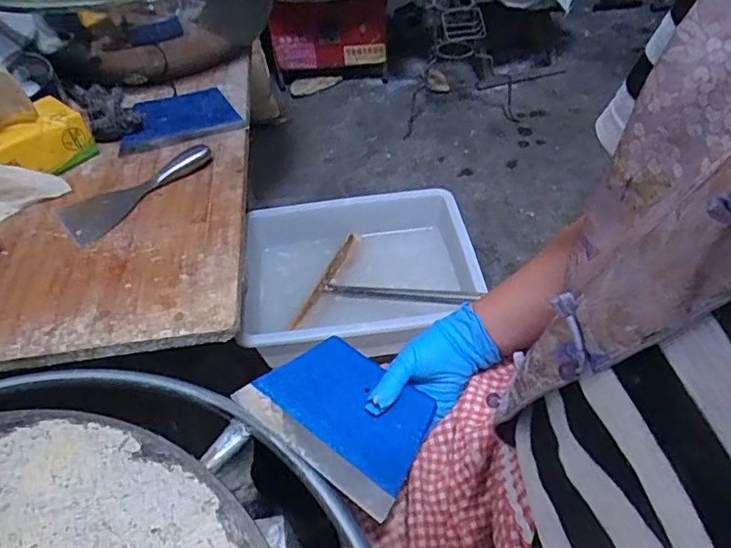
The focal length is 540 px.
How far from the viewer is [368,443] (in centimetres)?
50.0

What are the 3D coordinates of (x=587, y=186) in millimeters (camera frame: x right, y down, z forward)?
(621, -244, 1519)

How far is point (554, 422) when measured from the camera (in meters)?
0.312

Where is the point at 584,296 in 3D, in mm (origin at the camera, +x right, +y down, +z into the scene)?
(107, 11, 266)

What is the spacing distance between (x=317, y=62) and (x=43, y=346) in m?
1.560

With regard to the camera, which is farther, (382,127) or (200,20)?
(382,127)

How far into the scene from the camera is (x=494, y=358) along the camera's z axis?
1.761 ft

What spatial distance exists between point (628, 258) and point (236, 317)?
0.442 meters

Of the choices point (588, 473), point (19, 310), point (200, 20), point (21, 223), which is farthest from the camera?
point (200, 20)

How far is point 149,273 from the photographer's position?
25.99 inches

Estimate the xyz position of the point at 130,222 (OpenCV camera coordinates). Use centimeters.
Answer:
(-31.4, -6.9, 72.3)

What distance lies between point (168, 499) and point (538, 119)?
1.632 meters

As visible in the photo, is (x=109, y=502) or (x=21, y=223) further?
(x=21, y=223)

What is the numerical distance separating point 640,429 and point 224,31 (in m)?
1.028

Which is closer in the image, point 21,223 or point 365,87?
point 21,223

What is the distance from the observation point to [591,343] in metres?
0.260

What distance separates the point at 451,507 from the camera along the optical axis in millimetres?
490

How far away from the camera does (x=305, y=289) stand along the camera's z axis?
0.917 m

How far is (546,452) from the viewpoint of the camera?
0.318 metres

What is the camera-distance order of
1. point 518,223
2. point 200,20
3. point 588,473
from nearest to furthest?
point 588,473, point 200,20, point 518,223

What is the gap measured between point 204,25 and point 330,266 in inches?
19.73

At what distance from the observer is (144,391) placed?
0.573 m

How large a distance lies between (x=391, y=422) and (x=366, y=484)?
66 millimetres
